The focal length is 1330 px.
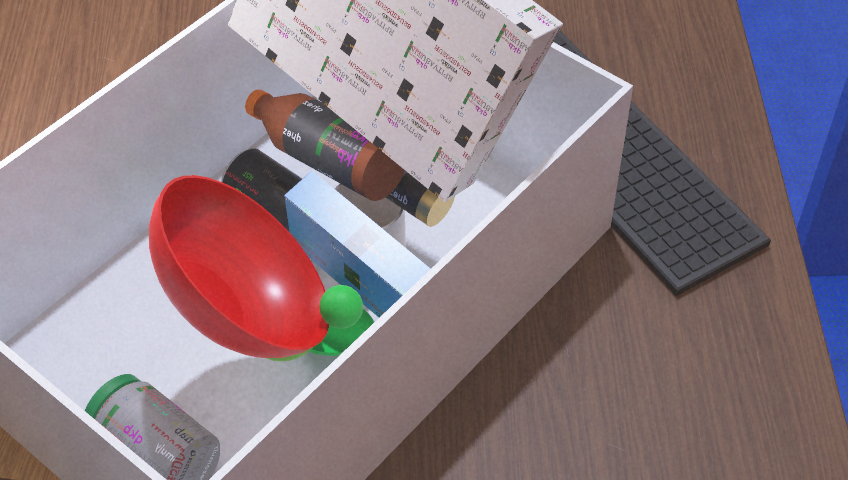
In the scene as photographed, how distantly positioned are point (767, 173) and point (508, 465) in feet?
1.61

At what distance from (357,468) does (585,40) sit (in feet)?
2.22

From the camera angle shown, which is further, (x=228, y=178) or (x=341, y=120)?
(x=228, y=178)

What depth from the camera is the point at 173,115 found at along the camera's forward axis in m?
1.41

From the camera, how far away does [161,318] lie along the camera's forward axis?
140.0cm

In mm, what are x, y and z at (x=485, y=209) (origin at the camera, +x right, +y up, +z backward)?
(69, 34, -1490)

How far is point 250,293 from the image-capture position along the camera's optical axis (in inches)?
49.47

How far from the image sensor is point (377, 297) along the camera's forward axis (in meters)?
1.29

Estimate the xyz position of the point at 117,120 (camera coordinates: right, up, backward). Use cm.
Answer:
(-31.0, 12.1, -134.0)

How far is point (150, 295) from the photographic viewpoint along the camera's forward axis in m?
1.42

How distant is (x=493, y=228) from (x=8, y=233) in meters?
0.48

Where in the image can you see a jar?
(155, 429)

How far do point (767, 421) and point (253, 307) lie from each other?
0.52 m

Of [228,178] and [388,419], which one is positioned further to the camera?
[228,178]

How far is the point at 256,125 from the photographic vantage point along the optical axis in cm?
154.1

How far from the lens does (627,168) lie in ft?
4.95

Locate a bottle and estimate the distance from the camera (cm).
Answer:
(325, 142), 132.8 cm

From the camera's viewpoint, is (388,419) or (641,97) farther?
(641,97)

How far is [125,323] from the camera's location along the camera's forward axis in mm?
1396
